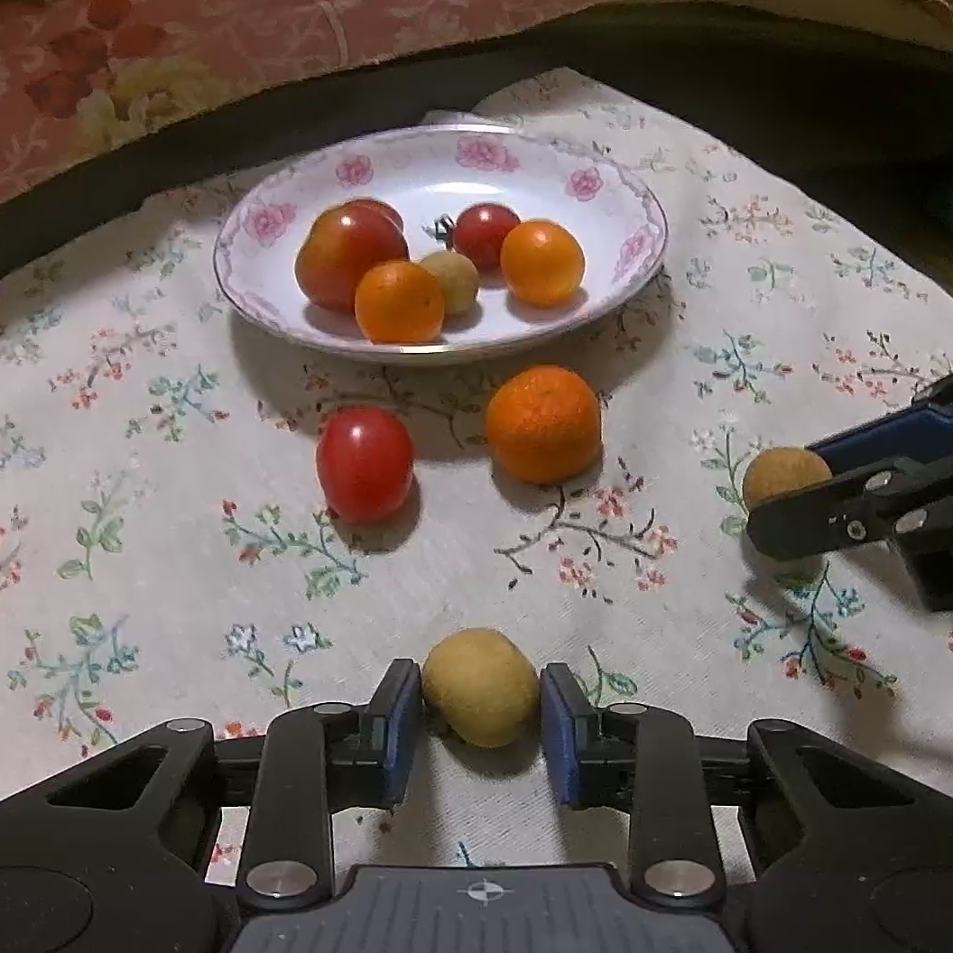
depth of the white floral plate
=> I'd say 28.0 cm.
Quick one: depth of the red tomato?
=> Roughly 19.1 cm.
How wide is the tan fruit where the fingers would close on it?
=> It measures about 2.8 cm.
Does the red tomato measure less than 5.4 cm from side to side? (Y/N)
=> Y.
How far into the scene is the orange, counting from the camera?
=> I'd estimate 19.7 cm.
Estimate the orange's real width, not how big it looks in the image.
=> I'd put it at 3.6 cm.
Camera distance of the floral cloth?
=> Depth: 20.9 cm.
Tell me the distance between the camera and the pink quilt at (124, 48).
=> 25.0 cm from the camera.
